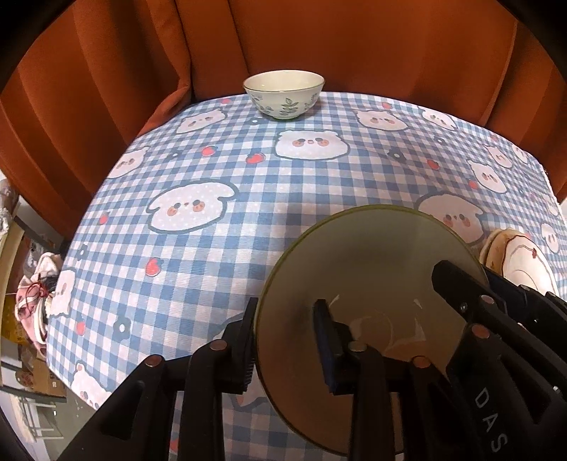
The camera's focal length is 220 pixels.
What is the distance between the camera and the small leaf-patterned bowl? 24.2 centimetres.
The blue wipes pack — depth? I don't see a blue wipes pack.
